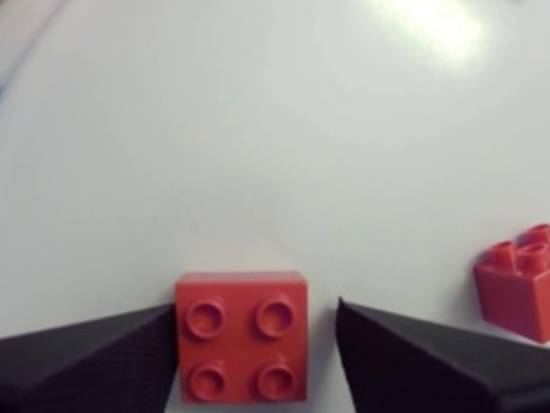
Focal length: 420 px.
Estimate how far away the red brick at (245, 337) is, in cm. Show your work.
Physical span: about 3.0 cm
Edge pixels: (177, 337), (307, 337)
Span in pixels = 307 - 177 = 130 px
Distance = focal length * physical span / span in pixels = 420 * 3.0 / 130 = 9.7 cm
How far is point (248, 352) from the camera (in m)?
0.094
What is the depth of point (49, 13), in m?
0.116
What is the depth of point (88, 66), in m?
0.117
